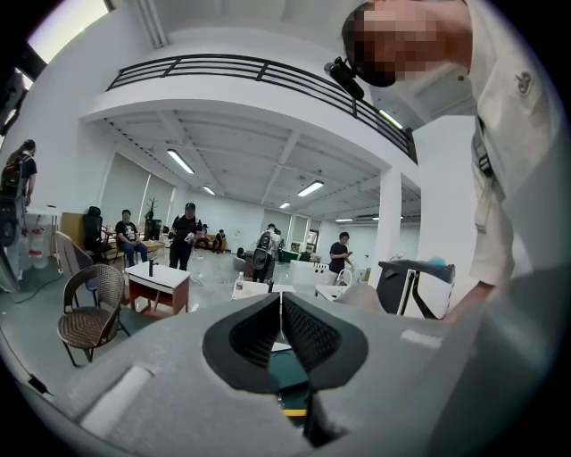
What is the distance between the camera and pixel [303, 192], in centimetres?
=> 344.3
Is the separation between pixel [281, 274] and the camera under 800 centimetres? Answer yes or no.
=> Yes.
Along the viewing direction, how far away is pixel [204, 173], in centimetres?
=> 385.3
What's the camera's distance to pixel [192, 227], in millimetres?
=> 2087
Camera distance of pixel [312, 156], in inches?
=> 93.0
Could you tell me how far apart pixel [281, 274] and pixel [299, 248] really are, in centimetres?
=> 112.4
